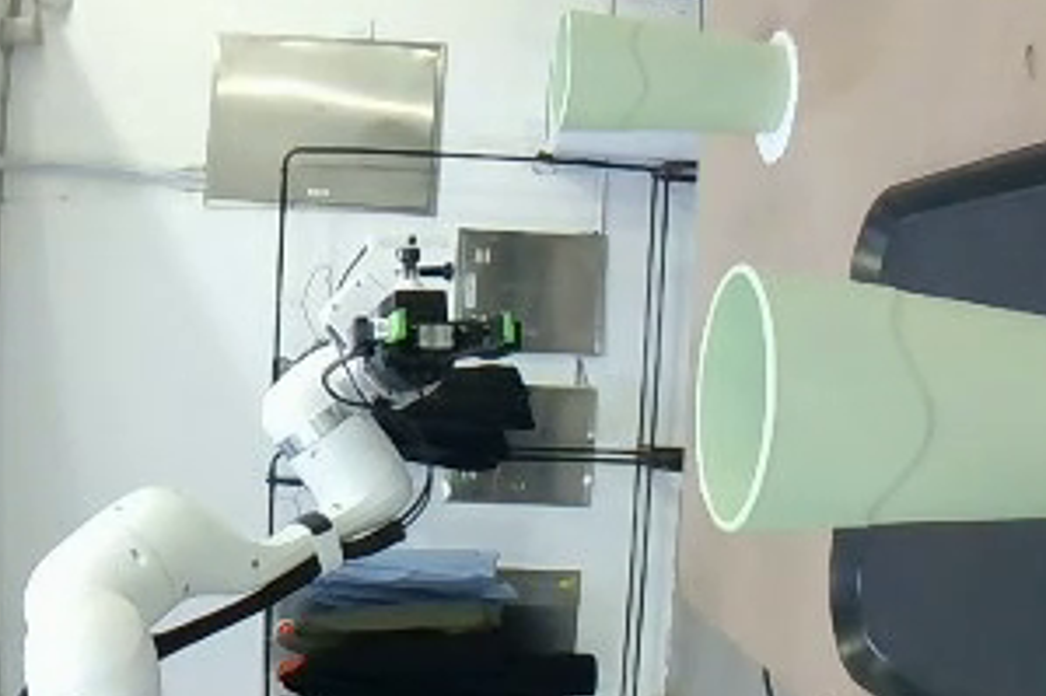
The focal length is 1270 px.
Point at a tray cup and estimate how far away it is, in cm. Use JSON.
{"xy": [949, 403], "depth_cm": 37.6}
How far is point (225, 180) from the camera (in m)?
4.207
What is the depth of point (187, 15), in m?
4.202
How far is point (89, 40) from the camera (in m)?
4.199
